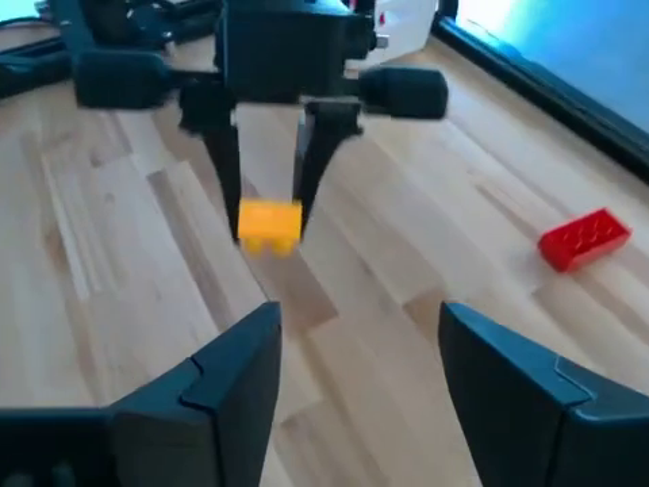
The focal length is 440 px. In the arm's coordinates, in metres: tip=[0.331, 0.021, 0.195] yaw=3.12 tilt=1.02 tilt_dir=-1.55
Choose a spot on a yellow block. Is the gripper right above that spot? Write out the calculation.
Yellow block: at (271, 218)
Going straight down, the gripper lands at: (361, 478)
Offset right in the picture ≈ -0.047 m
Offset up in the picture ≈ 0.116 m
Picture right, in the arm's axes = (cos(yaw), sin(yaw)) = (cos(3.12), sin(3.12)) = (-1.000, 0.022)
Picture up, in the arm's axes = (-sin(yaw), cos(yaw)) = (-0.022, -1.000)
Move = offset right * picture right + offset up * picture up = -0.047 * (-1.000, 0.022) + 0.116 * (-0.022, -1.000) = (0.044, -0.117) m
Target = tip + move = (0.331, 0.021) + (0.044, -0.117) = (0.375, -0.096) m
Distance to move = sqrt(0.044^2 + (-0.117)^2) = 0.125 m
Lined up (within 0.02 m)? 0.125 >= 0.02, so no
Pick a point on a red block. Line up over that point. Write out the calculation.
Red block: at (595, 234)
Going straight down, the gripper lands at: (361, 478)
Offset right in the picture ≈ 0.200 m
Offset up in the picture ≈ 0.173 m
Picture right, in the arm's axes = (cos(yaw), sin(yaw)) = (cos(3.12), sin(3.12)) = (-1.000, 0.022)
Picture up, in the arm's axes = (-sin(yaw), cos(yaw)) = (-0.022, -1.000)
Move = offset right * picture right + offset up * picture up = 0.200 * (-1.000, 0.022) + 0.173 * (-0.022, -1.000) = (-0.204, -0.169) m
Target = tip + move = (0.331, 0.021) + (-0.204, -0.169) = (0.127, -0.148) m
Distance to move = sqrt((-0.204)^2 + (-0.169)^2) = 0.265 m
Lined up to begin with (within 0.02 m)? 0.265 >= 0.02, so no
